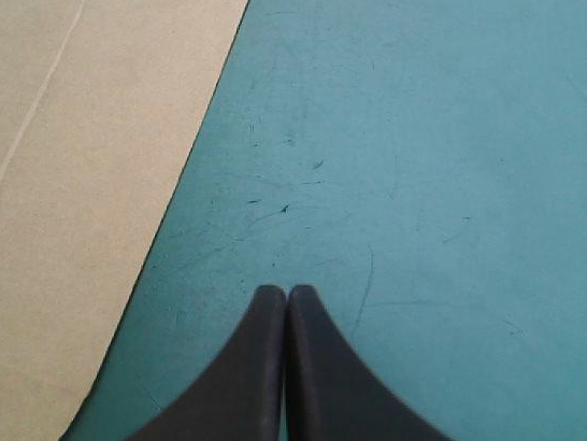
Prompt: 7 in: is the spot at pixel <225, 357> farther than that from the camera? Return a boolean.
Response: false

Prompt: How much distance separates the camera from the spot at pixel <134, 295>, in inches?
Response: about 11.7 in

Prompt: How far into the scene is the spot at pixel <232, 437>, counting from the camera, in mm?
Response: about 66 mm

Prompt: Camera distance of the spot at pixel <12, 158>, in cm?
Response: about 30.9 cm

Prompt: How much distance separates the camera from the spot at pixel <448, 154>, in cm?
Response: about 30.9 cm

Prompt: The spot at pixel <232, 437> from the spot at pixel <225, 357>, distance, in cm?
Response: about 2.3 cm

